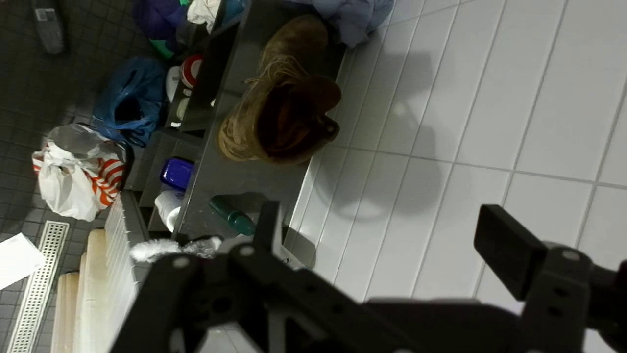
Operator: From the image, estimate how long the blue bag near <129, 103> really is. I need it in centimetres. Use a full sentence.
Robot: Based on the photo, the length of the blue bag near <129, 103> is estimated at 32.0 cm.
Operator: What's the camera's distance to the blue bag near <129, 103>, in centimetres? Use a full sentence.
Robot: In camera coordinates, the blue bag near <129, 103> has a depth of 116.6 cm.
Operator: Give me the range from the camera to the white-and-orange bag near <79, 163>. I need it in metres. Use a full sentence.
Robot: In camera coordinates, the white-and-orange bag near <79, 163> has a depth of 1.044 m.
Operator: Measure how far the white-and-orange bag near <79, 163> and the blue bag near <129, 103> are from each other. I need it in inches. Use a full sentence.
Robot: Measured point to point, the white-and-orange bag near <79, 163> and the blue bag near <129, 103> are 9.7 in apart.
